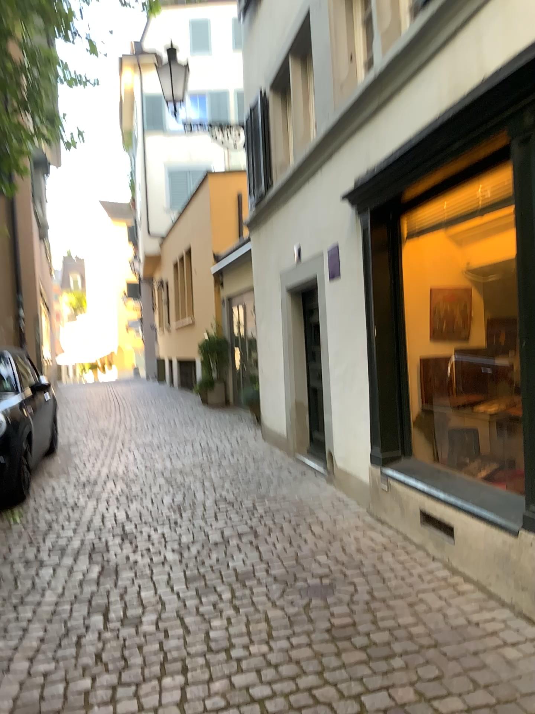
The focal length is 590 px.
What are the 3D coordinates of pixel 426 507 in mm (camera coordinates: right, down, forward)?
(949, 939, 3521)

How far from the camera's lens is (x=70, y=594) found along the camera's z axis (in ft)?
10.4

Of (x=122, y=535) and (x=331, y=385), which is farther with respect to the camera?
(x=331, y=385)

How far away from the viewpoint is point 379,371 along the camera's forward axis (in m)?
4.28

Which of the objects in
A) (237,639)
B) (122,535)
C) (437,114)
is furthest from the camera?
(122,535)

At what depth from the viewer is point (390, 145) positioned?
3.77m

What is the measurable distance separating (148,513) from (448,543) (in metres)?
2.32

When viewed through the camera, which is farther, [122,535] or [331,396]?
[331,396]

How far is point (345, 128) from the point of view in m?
4.41

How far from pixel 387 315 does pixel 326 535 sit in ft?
5.13

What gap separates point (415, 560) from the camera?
10.8 feet

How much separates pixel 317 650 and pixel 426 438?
217 centimetres

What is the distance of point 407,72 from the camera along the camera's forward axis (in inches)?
139

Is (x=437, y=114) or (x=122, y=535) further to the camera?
(x=122, y=535)

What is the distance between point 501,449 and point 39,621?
323cm

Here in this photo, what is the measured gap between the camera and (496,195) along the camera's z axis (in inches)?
127

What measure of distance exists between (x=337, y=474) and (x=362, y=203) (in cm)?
221

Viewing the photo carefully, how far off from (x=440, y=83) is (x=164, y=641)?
3.07 metres

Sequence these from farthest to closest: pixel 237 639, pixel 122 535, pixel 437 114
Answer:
1. pixel 122 535
2. pixel 437 114
3. pixel 237 639

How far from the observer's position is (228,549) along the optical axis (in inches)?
145

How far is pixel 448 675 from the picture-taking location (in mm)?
2191

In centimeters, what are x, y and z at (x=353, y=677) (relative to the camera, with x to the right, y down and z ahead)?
(33, 123, 223)

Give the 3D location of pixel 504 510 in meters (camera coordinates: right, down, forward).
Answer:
(1.13, 0.76, 2.81)
